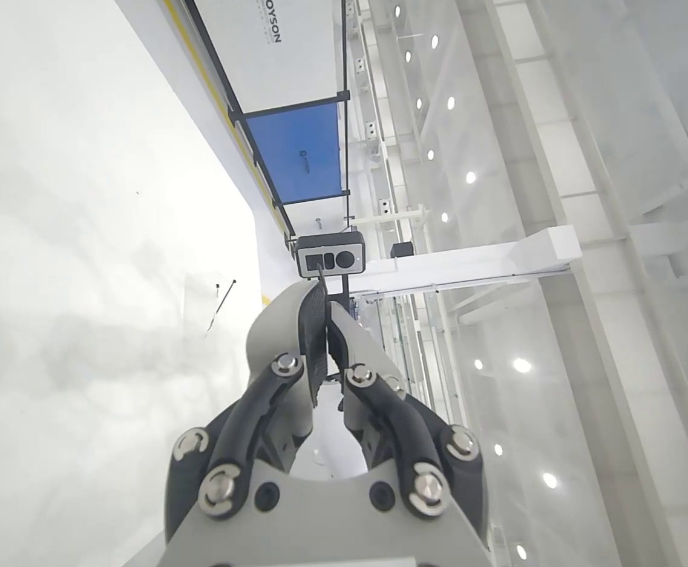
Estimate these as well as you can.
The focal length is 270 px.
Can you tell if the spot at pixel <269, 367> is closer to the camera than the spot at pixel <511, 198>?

yep

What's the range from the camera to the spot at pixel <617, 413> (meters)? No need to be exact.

2.5 m

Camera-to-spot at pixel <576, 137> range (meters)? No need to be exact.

3.1 m

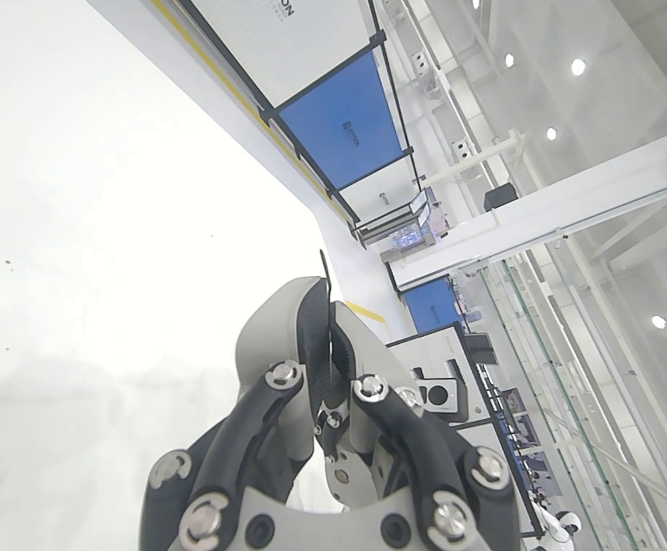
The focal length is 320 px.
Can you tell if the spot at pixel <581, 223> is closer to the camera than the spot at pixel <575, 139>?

yep

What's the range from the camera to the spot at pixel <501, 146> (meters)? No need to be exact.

4.2 m

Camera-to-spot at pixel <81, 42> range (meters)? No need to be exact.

0.3 m

